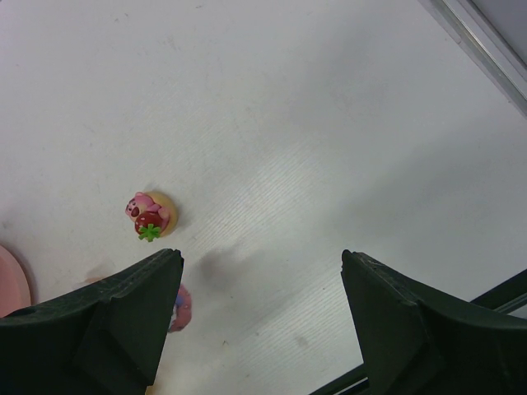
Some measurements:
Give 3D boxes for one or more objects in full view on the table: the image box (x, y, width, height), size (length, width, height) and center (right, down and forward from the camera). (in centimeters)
pink bear figurine: [125, 192, 45, 38]; [5.5, 3.0, 3.8]; [-13.8, 1.7, 40.6] cm

